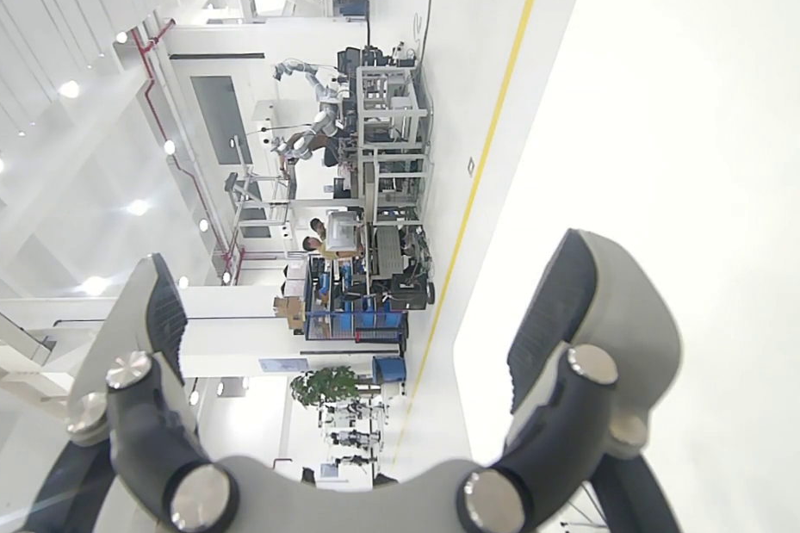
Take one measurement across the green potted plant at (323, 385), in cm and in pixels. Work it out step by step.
True size ~ 106.8 cm
Opposite edges: (291, 392), (355, 379)
Size in pixels = sqrt((355 - 291)**2 + (392 - 379)**2) = 65 px
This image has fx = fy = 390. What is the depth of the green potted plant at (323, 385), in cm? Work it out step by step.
Distance from the camera = focal length * true size / size in pixels = 390 * 106.8 / 65 = 640.8 cm
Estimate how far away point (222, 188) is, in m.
7.275
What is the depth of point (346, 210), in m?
4.873
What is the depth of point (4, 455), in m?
4.371
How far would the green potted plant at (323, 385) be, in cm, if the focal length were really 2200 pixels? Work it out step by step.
Distance from the camera = focal length * true size / size in pixels = 2200 * 106.8 / 65 = 3614.8 cm
